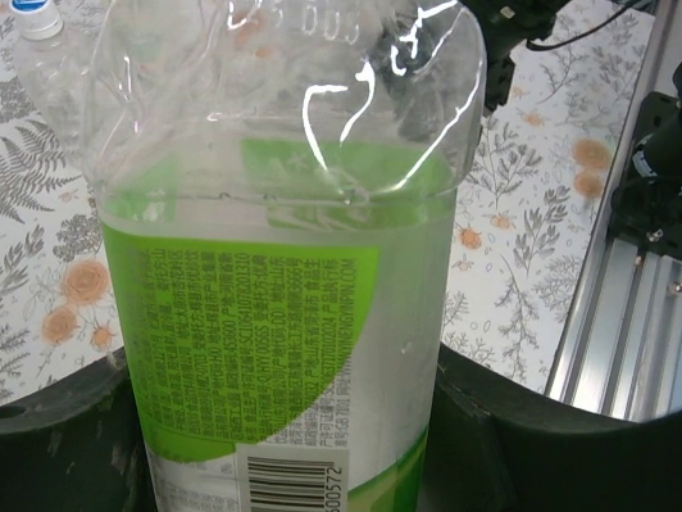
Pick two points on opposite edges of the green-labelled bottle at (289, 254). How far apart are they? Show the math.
Real size: about 4.8 cm
Endpoints: (108, 254), (449, 254)
Size in pixels = 449 - 108 = 341 px
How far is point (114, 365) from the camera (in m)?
0.098
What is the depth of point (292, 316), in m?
0.064
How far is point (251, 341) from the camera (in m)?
0.066
